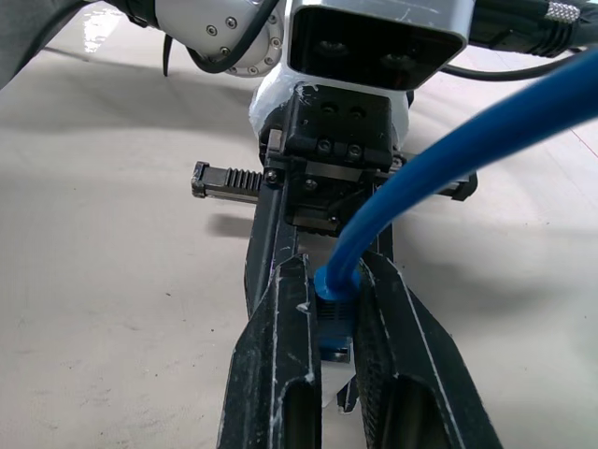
Compute the norm of the vector from the spot at column 291, row 65 to the spot at column 121, row 252. Answer in cm.
Answer: 9.1 cm.
need distance the spot at column 47, row 335 to the spot at column 135, row 370
Answer in cm.
Answer: 3.1 cm.
Along the viewing direction, how far away is the spot at column 334, row 272? Answer in cm.
Answer: 7.6 cm.
How far into the scene is the spot at column 113, row 141, counting from the camera? Answer in cm.
Answer: 18.1 cm.
Find the distance between the spot at column 334, row 272 and the spot at column 113, row 141. Answer in cm.
Answer: 15.3 cm.
Which one is closer to the lens, the spot at column 135, row 370 or the spot at column 121, row 252, in this image?
Answer: The spot at column 135, row 370.
The spot at column 98, row 137 — depth? Answer in cm.
Answer: 18.3 cm.
I want to know how far the spot at column 47, row 335 is from the camera. Answer in cm.
Answer: 11.5 cm.
